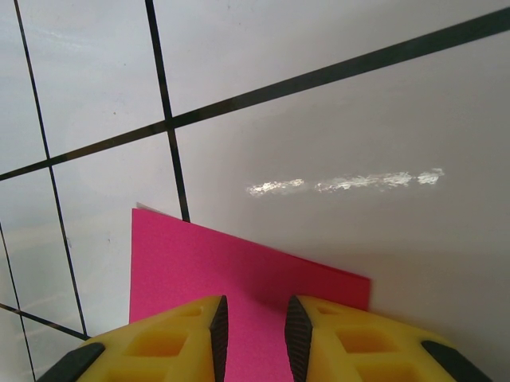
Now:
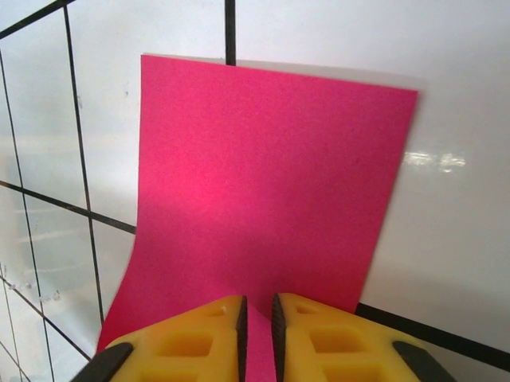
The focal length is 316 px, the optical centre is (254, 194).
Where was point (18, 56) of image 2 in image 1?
[10, 199]
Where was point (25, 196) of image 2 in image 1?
[21, 318]
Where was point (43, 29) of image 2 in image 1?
[32, 181]
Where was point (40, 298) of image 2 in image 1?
out of view
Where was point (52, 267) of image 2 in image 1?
out of view
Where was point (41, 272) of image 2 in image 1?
out of view
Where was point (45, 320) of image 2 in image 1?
out of view
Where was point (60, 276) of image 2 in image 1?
out of view
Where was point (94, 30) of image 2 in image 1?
[76, 188]
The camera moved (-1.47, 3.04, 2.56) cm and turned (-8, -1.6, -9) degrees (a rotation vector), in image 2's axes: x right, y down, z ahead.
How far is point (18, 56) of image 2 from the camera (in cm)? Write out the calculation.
Same point in image 1: (10, 199)
Lens distortion: small
Corrected for the turn = (10, 199) rotated by (8, 1.6, 9) degrees = (26, 118)
Parallax in y = 118 − 56 = 62 px
Pixels from centre = 118 − 194 = -76 px
Depth = (focal length × move down − pixels from centre × move ahead) / parallax = (316 × 3.04 − (-76) × 2.56) / 62 = (960.64 − (-194.56)) / 62 = 1155.2 / 62 = 18.6 cm
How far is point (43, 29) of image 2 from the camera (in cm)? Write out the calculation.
Same point in image 1: (32, 181)
Lens distortion: small
Corrected for the turn = (32, 181) rotated by (8, 1.6, 9) degrees = (48, 103)
Parallax in y = 103 − 29 = 74 px
Pixels from centre = 103 − 194 = -91 px
Depth = (focal length × move down − pixels from centre × move ahead) / parallax = (316 × 3.04 − (-91) × 2.56) / 74 = (960.64 − (-232.96)) / 74 = 1193.6 / 74 = 16.1 cm
